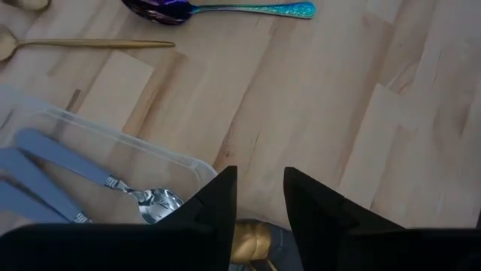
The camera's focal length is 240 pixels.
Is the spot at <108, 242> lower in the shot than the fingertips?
yep
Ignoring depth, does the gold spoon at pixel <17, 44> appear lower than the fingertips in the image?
nope
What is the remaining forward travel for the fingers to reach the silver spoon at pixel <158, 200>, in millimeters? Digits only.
90
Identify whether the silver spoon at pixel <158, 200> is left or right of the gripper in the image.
left
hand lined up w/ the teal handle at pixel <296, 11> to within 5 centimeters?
nope
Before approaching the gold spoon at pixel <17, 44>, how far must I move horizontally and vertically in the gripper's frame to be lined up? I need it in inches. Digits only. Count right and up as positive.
(-8.5, 2.4)
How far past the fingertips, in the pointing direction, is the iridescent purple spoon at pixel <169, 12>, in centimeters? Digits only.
16.3
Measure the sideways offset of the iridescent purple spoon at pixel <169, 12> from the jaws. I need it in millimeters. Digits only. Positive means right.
-81
